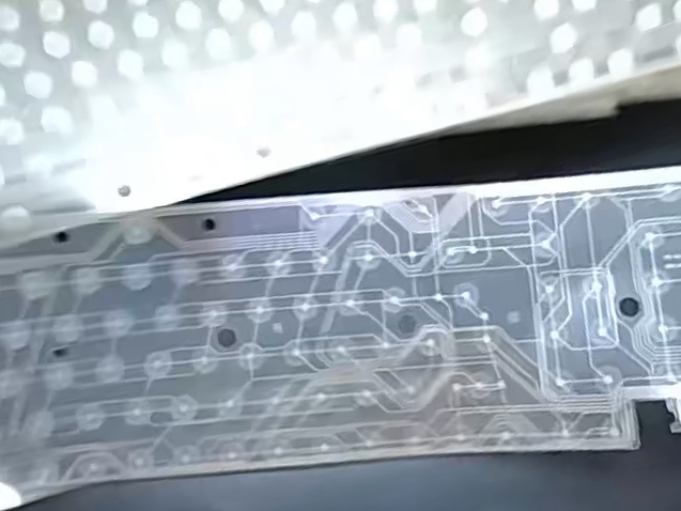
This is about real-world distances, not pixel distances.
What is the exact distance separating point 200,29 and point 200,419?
0.168 meters

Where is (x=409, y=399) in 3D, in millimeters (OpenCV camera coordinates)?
(30, 60, 286)

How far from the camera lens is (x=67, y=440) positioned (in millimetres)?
285

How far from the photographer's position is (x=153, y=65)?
0.288 meters

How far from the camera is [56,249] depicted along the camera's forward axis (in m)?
0.269

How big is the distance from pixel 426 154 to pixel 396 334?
0.112 meters

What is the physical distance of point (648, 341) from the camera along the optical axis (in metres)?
0.268

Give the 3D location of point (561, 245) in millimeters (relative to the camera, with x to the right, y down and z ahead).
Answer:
(94, -5, 282)

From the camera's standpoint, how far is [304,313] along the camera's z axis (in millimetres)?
288

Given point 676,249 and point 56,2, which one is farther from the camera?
point 56,2

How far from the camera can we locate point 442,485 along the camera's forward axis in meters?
0.281

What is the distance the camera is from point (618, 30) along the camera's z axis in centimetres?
29.3

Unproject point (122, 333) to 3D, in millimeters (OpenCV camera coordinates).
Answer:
(-89, 31, 283)

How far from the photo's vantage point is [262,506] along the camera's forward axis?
11.05 inches

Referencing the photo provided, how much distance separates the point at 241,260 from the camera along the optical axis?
0.283 m

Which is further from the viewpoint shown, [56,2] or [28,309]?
[56,2]

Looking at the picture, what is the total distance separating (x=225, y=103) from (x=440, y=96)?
0.091 meters

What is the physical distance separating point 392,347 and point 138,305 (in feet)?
0.349

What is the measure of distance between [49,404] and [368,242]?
0.476ft

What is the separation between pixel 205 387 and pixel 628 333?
0.575ft
